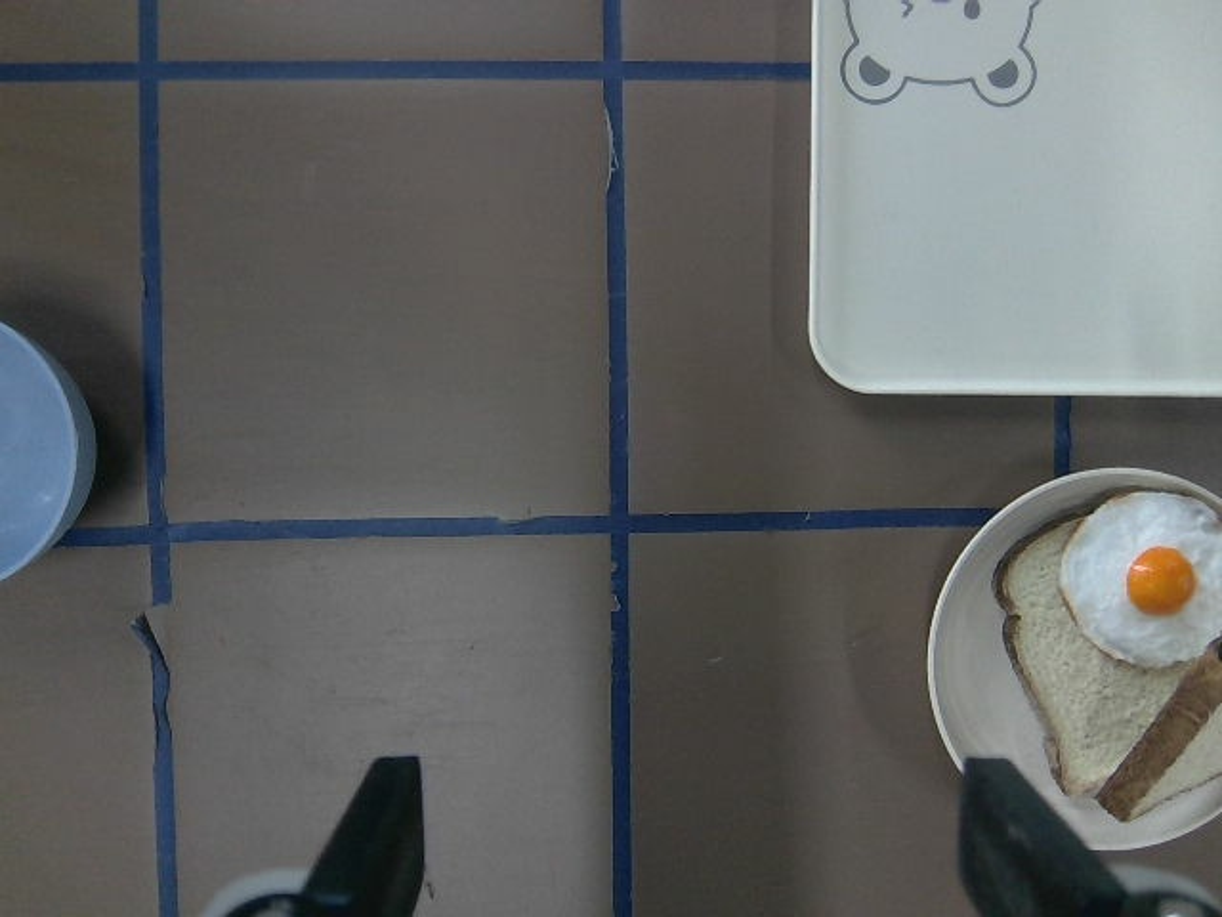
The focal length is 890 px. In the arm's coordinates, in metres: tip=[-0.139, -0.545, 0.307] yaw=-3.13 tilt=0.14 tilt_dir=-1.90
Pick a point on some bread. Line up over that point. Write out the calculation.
Bread: at (1173, 759)
Spot straight below the gripper: (617, 581)
Offset right in the image ≈ 0.281 m
Offset up in the image ≈ -0.093 m
Image right, in the arm's axes = (cos(yaw), sin(yaw)) = (cos(-3.13), sin(-3.13)) = (-1.000, -0.012)
Image up, in the arm's axes = (-sin(yaw), cos(yaw)) = (0.012, -1.000)
Move = offset right × image right + offset up × image up = 0.281 × (-1.000, -0.012) + (-0.093) × (0.012, -1.000) = (-0.282, 0.090) m
New position = tip + move = (-0.139, -0.545) + (-0.282, 0.090) = (-0.421, -0.455) m
Length of the move = √((-0.282)² + 0.090²) = 0.296 m
Already lined up (within 0.02 m)? 0.296 ≥ 0.02, so no
